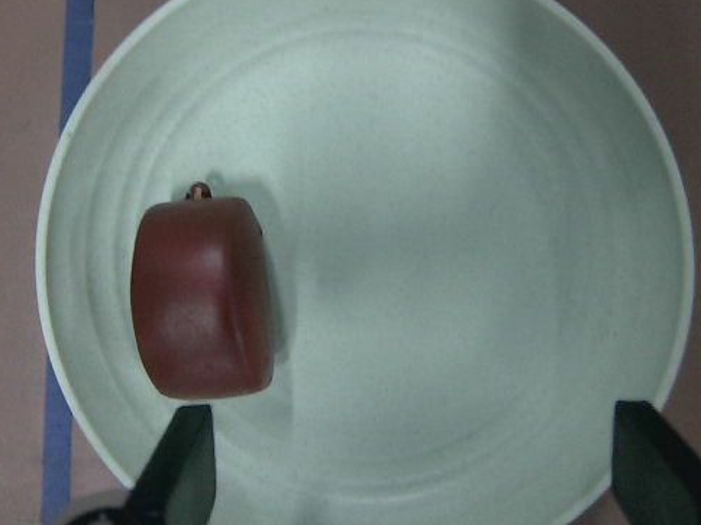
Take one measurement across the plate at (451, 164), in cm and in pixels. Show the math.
Real span ≈ 19.4 cm
Edge pixels: (38, 232), (690, 232)
Span in the image = 690 - 38 = 652 px
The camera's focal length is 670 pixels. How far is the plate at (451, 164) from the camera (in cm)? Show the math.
Distance from the camera = focal length × real span / span in the image = 670 × 19.4 / 652 = 19.9 cm
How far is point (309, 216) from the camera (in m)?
0.22
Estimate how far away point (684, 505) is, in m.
0.11
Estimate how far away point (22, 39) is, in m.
0.23
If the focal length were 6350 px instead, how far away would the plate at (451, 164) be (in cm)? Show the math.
Distance from the camera = focal length × real span / span in the image = 6350 × 19.4 / 652 = 188.9 cm
